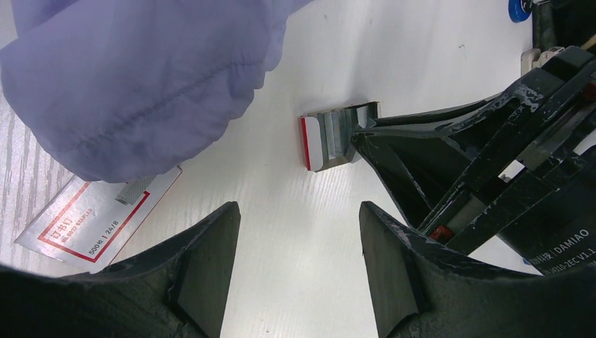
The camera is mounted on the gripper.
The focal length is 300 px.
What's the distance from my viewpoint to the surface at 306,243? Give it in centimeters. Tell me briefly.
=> The depth of the surface at 306,243 is 23.6 centimeters.
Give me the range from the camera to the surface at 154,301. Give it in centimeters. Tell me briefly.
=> The surface at 154,301 is at a depth of 6.3 centimeters.
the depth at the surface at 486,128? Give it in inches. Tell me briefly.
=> The depth of the surface at 486,128 is 5.2 inches.
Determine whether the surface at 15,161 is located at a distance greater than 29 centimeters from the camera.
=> No.
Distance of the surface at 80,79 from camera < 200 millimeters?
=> Yes.
